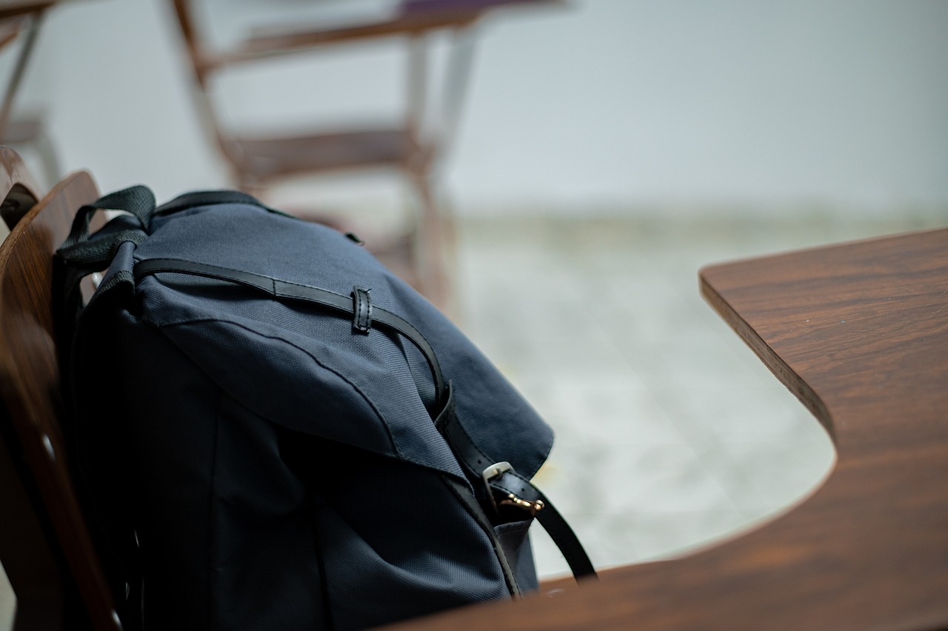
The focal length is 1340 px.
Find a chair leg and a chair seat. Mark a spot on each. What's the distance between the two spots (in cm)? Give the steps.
Chair leg: at (433, 245), depth ≈ 278.4 cm
Chair seat: at (318, 152), depth ≈ 272.8 cm
Difference across the image ≈ 29.9 cm
Depth difference = 278.4 - 272.8 = 5.6 cm
Total distance = √(difference across the image² + depth difference²) = √(29.9² + 5.6²) = 30.4 cm
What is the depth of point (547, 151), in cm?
344.1
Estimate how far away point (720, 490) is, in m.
2.418
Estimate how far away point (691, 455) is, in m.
2.510
